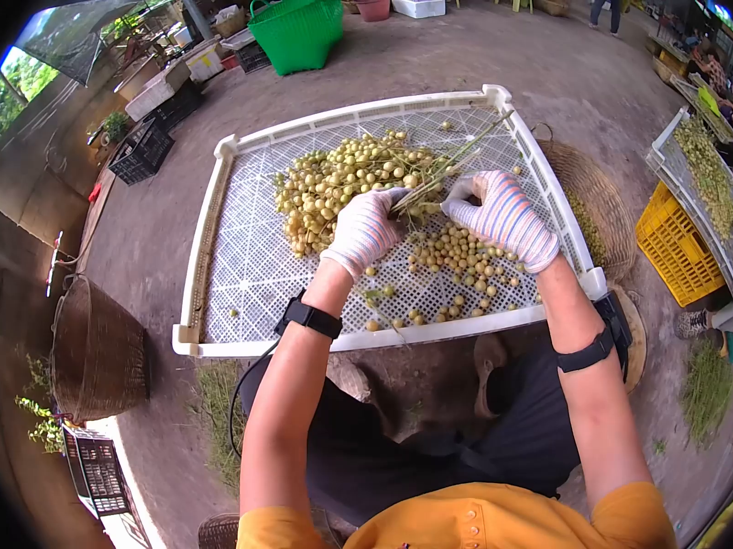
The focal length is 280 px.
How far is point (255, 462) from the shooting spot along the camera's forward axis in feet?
0.688

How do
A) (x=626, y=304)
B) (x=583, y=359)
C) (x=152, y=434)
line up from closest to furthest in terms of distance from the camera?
(x=583, y=359)
(x=626, y=304)
(x=152, y=434)

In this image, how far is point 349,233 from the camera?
0.312 meters

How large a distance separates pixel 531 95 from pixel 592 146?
411mm

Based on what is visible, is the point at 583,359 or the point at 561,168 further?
the point at 561,168

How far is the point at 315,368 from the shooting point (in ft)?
0.955

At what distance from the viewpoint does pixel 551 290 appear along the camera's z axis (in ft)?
0.784

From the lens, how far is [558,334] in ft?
0.788

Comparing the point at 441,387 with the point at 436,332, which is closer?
the point at 436,332

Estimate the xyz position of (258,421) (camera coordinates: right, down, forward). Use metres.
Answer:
(-0.111, 0.150, 0.244)

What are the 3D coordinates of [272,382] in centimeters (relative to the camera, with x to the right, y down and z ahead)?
(-9.8, 11.1, 26.5)

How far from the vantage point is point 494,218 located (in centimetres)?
24.5

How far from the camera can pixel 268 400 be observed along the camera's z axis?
0.255 metres

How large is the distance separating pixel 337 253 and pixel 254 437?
21.9cm

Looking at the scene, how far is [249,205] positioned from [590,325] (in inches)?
26.44

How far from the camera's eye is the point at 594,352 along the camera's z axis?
0.682 ft

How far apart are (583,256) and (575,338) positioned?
0.255 meters

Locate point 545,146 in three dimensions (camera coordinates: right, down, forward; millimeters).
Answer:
(560, -405, 690)

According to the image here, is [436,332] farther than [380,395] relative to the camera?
No

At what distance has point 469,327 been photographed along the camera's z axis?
0.394m

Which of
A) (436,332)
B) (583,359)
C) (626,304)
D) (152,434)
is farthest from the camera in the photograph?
(152,434)

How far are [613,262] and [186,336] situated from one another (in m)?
1.120

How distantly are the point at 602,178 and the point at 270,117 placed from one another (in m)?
1.502
